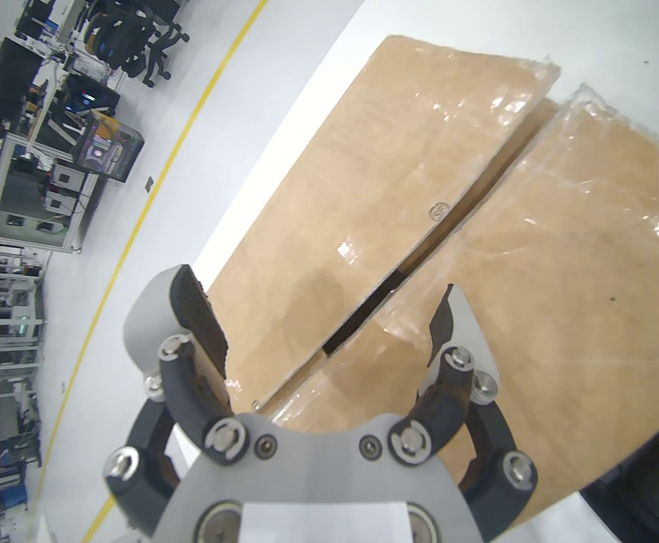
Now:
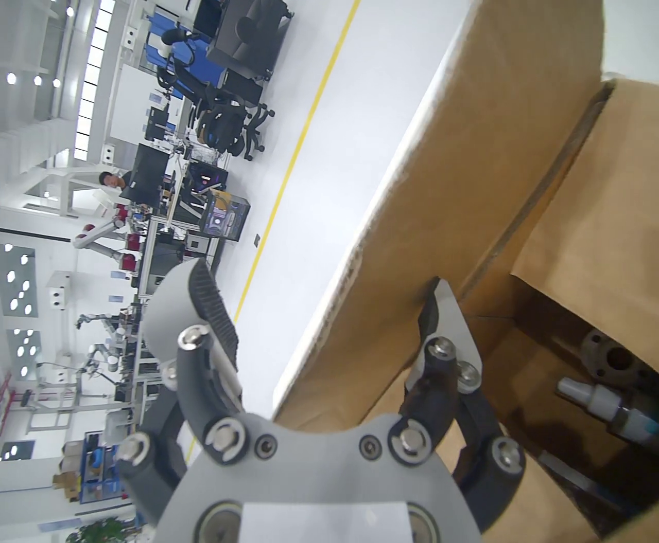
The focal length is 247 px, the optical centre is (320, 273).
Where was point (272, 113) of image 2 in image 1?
[185, 37]
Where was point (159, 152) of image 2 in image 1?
[31, 55]
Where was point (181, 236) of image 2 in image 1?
[47, 167]
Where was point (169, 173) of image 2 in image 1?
[39, 82]
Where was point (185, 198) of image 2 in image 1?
[56, 117]
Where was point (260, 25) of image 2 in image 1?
out of view
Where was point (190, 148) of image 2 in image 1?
[74, 57]
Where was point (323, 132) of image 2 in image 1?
[241, 75]
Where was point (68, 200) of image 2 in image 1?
out of view
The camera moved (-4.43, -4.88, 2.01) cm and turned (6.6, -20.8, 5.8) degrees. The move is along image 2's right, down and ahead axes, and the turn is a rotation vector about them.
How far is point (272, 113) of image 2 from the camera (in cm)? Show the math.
Same point in image 1: (185, 37)
Lens distortion: too large to triangulate
Depth by eye: about 241.1 cm
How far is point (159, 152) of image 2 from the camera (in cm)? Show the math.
Same point in image 1: (31, 55)
Lens distortion: too large to triangulate
Depth by eye: about 286.0 cm
